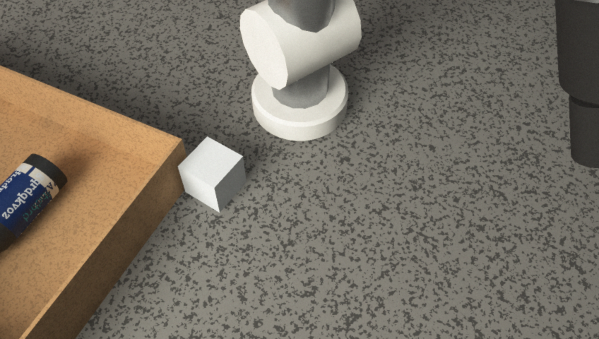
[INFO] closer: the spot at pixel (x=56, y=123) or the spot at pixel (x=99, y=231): spot at pixel (x=99, y=231)
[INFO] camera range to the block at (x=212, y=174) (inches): 23
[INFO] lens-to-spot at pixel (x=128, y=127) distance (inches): 24
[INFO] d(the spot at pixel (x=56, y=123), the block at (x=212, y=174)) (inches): 10
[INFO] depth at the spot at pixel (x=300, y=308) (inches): 22
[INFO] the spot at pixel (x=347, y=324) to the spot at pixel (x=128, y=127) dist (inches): 13
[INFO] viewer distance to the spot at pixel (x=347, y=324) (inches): 21
